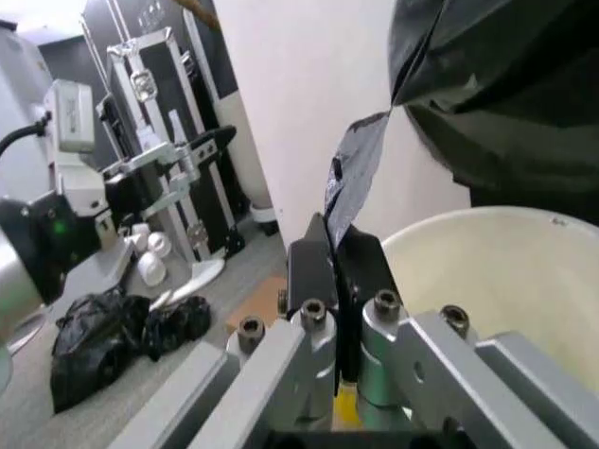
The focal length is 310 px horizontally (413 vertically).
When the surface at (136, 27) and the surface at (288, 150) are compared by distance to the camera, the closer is the surface at (288, 150).
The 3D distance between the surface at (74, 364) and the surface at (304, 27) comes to 95.5 centimetres.
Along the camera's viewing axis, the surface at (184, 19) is 139.0 centimetres out.
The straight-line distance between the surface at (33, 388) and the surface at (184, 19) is 126.8 centimetres.
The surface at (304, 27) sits 62.5 centimetres from the camera.
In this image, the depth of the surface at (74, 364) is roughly 89.2 centimetres.
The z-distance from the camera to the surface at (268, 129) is 82.1 centimetres.
